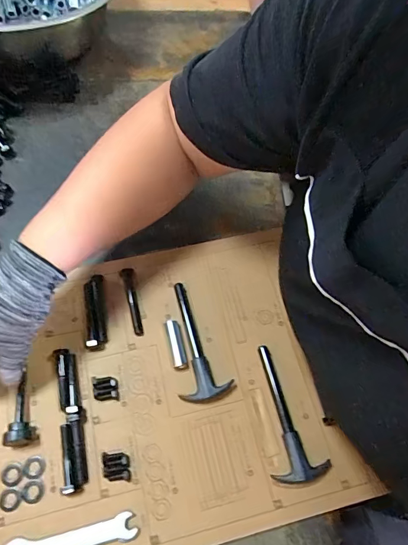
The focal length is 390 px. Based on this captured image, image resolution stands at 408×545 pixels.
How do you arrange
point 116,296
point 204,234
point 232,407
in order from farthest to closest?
point 204,234, point 116,296, point 232,407

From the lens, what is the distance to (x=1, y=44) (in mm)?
557

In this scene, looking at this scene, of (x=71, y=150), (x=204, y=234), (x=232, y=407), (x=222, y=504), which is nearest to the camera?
(x=222, y=504)

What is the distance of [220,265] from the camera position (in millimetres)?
464

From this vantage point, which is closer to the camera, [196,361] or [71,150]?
[196,361]

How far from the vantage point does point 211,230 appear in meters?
0.504

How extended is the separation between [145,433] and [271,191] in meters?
0.331

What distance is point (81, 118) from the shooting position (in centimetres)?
57.3

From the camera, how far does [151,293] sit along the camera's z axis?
0.449 metres

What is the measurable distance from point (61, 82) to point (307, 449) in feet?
1.916

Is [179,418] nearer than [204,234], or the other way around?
[179,418]

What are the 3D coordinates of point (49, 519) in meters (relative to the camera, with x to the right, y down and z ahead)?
(-0.140, 0.224, 0.354)

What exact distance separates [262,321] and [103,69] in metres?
0.465

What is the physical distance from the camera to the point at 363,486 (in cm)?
36.9

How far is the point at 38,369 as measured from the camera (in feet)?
1.352

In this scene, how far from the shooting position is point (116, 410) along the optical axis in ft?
1.299

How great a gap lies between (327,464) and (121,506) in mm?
197

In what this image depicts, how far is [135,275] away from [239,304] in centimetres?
12.5

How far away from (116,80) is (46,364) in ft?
1.443

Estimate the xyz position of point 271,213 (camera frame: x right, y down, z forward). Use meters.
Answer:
(0.088, -0.077, 0.509)

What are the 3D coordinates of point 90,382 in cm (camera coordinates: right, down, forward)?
(-11.8, 11.4, 40.4)

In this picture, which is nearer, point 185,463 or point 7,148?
point 185,463

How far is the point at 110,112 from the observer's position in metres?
0.578
